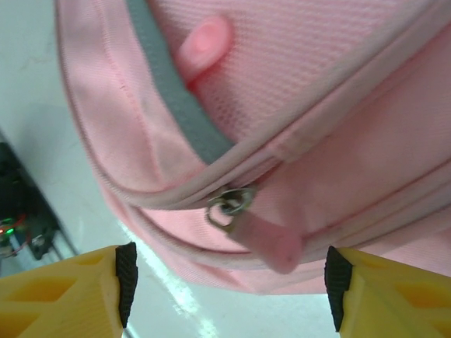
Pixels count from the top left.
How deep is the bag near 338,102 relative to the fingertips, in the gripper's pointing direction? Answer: around 1.8 centimetres
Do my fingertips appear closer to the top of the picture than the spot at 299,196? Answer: no
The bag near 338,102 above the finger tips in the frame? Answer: yes
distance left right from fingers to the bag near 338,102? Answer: right: 3.1 centimetres
